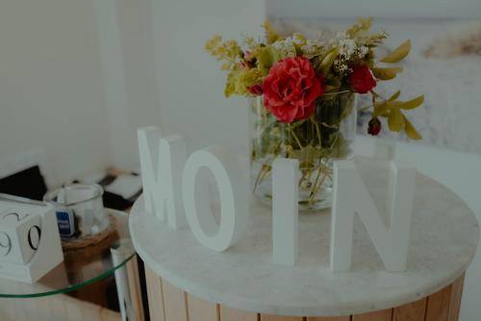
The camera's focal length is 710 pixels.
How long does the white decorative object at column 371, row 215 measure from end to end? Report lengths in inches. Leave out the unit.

5.6

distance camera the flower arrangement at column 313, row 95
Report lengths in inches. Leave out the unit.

35.3

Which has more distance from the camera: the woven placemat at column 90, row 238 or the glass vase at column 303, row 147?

woven placemat

